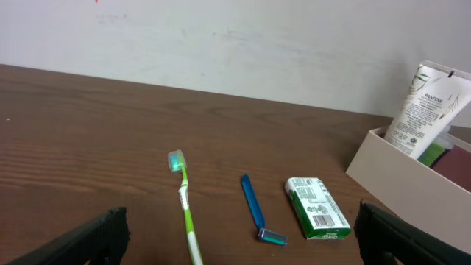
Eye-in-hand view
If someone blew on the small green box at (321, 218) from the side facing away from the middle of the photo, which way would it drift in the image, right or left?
Left.
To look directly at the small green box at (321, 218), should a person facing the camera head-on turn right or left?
Left.
